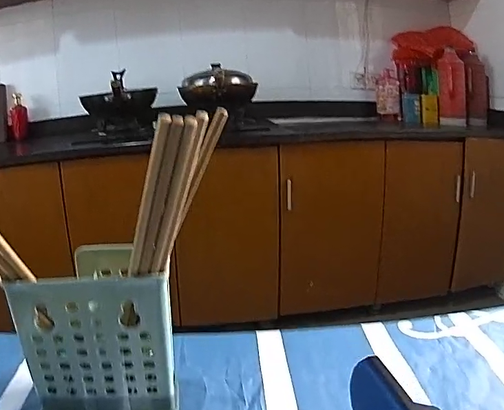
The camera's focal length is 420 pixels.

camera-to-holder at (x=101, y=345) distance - 0.31m
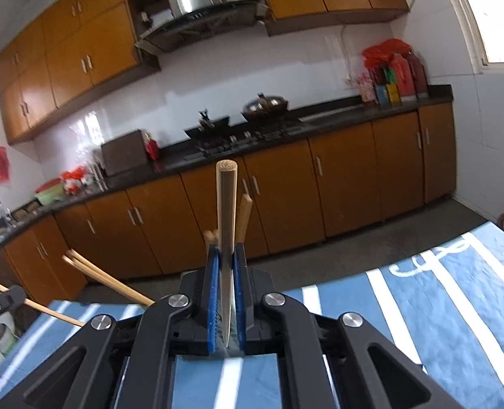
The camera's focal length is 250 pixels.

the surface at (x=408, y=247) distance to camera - 1.32m
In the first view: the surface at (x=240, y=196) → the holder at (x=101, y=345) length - 1.19m
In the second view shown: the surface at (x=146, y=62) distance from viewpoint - 1.43m
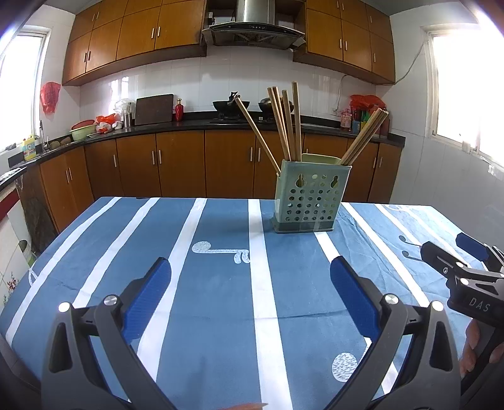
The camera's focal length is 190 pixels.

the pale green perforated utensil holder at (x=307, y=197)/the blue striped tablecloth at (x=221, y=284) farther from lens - the pale green perforated utensil holder
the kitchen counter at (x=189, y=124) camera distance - 1.32m
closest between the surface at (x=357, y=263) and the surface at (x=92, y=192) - the surface at (x=357, y=263)
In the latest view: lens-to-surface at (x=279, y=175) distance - 0.34m
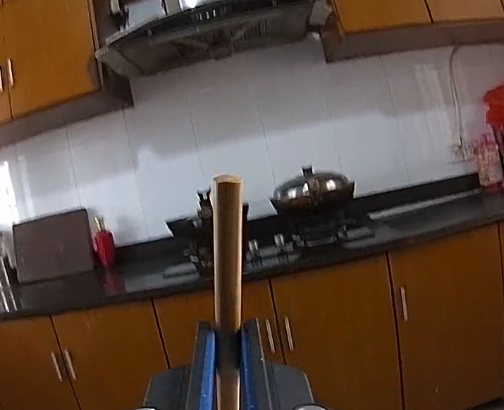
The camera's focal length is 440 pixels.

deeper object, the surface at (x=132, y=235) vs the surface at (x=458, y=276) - the surface at (x=132, y=235)
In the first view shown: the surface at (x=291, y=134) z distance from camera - 1.48m
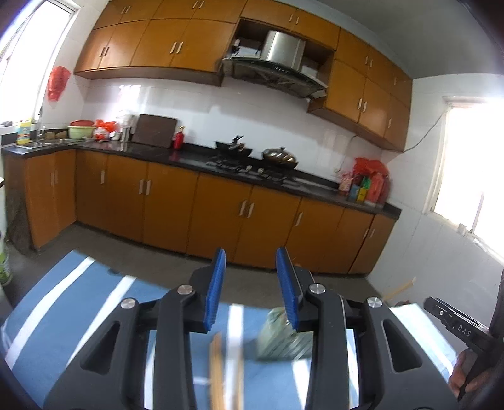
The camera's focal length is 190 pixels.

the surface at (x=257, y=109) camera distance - 1.71m
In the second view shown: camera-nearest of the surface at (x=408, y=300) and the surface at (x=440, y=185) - the surface at (x=408, y=300)
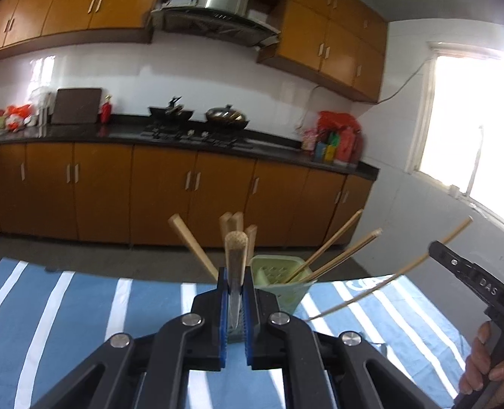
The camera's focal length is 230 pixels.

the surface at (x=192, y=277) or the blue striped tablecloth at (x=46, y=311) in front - the blue striped tablecloth at (x=46, y=311)
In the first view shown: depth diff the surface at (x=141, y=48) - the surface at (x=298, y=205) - 0.31m
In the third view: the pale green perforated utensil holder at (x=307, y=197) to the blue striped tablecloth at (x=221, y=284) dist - 0.21m
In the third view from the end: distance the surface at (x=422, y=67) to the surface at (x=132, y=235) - 1.56m
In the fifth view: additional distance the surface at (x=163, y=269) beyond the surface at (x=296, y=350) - 1.01m
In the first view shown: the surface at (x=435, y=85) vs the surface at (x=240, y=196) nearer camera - the surface at (x=240, y=196)
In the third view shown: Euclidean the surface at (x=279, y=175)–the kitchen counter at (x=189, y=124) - 1.23m
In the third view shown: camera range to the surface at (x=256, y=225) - 0.40m
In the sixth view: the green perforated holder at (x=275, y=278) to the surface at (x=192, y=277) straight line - 1.14m
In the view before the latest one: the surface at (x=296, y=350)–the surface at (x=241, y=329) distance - 0.13m
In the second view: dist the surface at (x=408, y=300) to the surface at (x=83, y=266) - 0.49m
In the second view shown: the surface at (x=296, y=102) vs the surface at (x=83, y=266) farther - the surface at (x=296, y=102)
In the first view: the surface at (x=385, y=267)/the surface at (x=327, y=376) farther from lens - the surface at (x=385, y=267)
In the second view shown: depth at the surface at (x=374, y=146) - 1.36m
